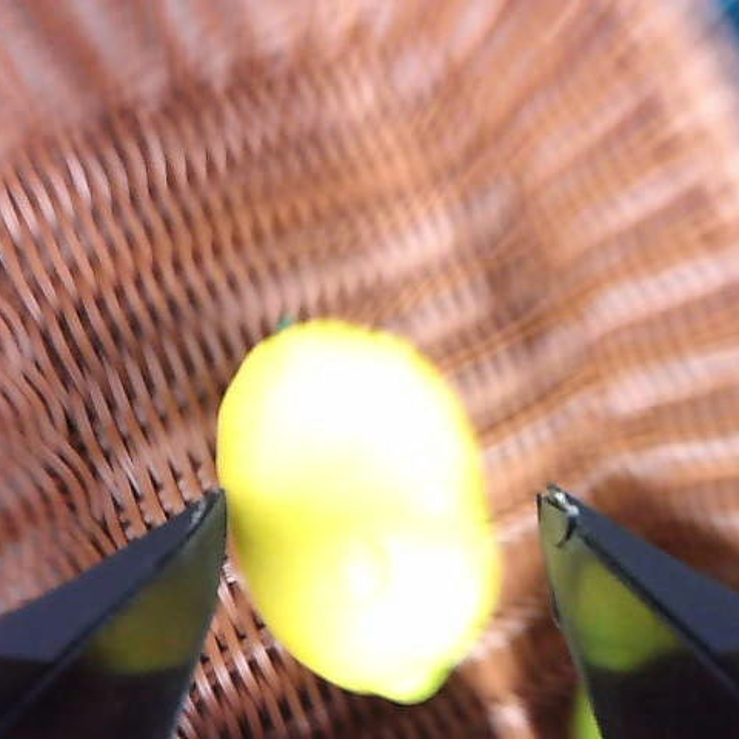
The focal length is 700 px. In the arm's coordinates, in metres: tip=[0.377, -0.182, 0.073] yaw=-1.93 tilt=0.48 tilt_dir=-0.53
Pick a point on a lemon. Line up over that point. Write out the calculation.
Lemon: at (356, 499)
Spot straight below the gripper: (385, 511)
Offset right in the picture ~ -0.005 m
Offset up in the picture ~ 0.002 m
Picture right, in the arm's axes = (cos(yaw), sin(yaw)) = (cos(-1.93), sin(-1.93)) = (-0.352, -0.936)
Picture up, in the arm's axes = (-sin(yaw), cos(yaw)) = (0.936, -0.352)
Move = offset right * picture right + offset up * picture up = -0.005 * (-0.352, -0.936) + 0.002 * (0.936, -0.352) = (0.004, 0.004) m
Target = tip + move = (0.377, -0.182) + (0.004, 0.004) = (0.381, -0.178) m
Length of the move = sqrt(0.004**2 + 0.004**2) = 0.006 m
Lined up to begin with (within 0.02 m)? 0.006 < 0.02, so yes
